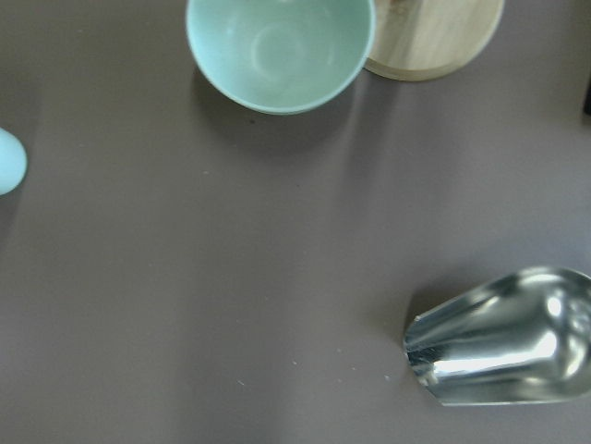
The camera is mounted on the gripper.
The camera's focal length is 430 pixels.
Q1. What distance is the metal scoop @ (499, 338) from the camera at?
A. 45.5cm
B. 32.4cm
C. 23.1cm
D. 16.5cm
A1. B

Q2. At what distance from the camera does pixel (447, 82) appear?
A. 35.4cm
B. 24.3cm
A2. A

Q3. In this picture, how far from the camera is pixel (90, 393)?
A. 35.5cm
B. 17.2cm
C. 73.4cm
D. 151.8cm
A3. A

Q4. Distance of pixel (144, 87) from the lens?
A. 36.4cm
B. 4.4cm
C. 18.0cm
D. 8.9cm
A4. A

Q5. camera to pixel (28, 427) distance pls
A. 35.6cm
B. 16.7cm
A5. A

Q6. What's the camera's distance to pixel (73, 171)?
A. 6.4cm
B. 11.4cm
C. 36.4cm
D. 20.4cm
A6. C

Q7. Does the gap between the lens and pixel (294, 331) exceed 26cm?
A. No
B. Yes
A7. B

